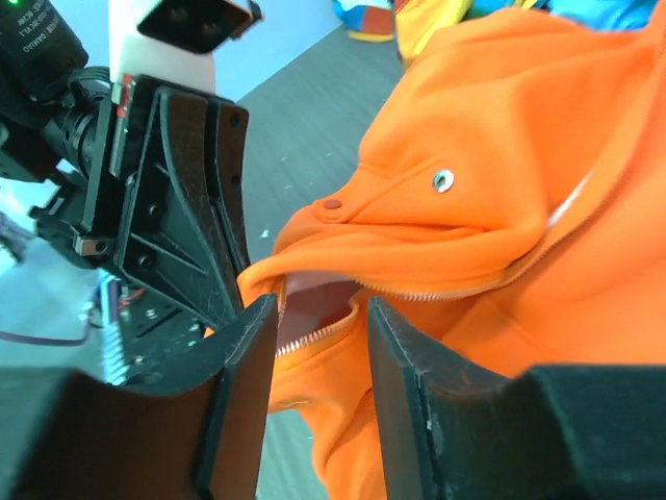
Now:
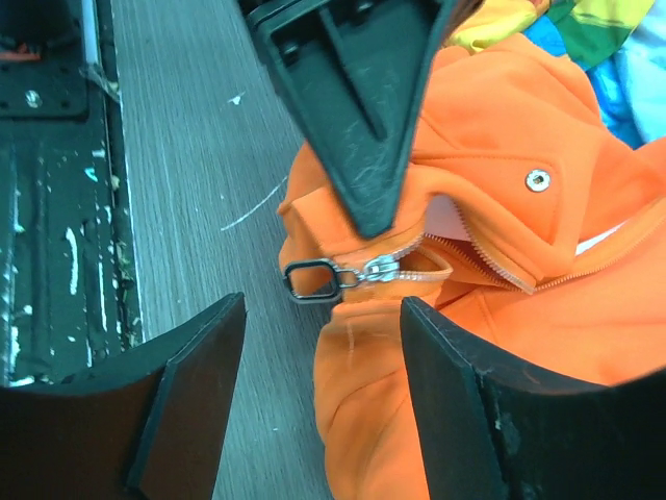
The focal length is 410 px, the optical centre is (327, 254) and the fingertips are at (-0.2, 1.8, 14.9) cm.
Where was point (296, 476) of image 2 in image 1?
out of view
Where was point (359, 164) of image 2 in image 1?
[205, 297]
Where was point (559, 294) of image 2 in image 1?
[563, 264]
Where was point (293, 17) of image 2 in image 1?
[124, 249]
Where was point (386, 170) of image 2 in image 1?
[217, 291]
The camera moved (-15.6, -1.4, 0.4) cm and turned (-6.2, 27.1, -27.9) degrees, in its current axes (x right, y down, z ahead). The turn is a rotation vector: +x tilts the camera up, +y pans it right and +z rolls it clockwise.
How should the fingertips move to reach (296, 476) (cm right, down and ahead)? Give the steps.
In image 1: out of view, so can't triangulate
Depth ≈ 24.4 cm
Right of the camera = (x - centre x) · depth / focal length = (296 - 327) · 24.4 / 410 = -1.8 cm
Down from the camera = (y - centre y) · depth / focal length = (476 - 254) · 24.4 / 410 = 13.2 cm
From the fingertips = (right, down, depth) - fingertips = (-1.8, 13.2, 24.4) - (-0.2, 1.8, 14.9) = (-1.6, 11.4, 9.5) cm
Between the fingers? no
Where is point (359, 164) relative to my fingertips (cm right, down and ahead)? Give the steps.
In image 1: (205, 297)
Lens distortion: small
Without the rotation = (205, 297) rotated by (6.2, -27.1, 27.9) degrees = (-53, 120)
Shift in x = -53 - 359 = -412 px
Pixels from centre = -53 - 327 = -380 px
Depth = (focal length · move right - pixels from centre · move ahead) / shift = (410 · (-15.6) - (-380) · 0.4) / (-412) = (-6396 - (-152)) / (-412) = -6244 / (-412) = 15.2 cm
Right of the camera = (x - centre x) · depth / focal length = (359 - 327) · 15.2 / 410 = 1.2 cm
Down from the camera = (y - centre y) · depth / focal length = (164 - 254) · 15.2 / 410 = -3.3 cm
From the fingertips = (right, down, depth) - fingertips = (1.2, -3.3, 15.2) - (-0.2, 1.8, 14.9) = (1.4, -5.1, 0.3) cm
Between the fingers? no
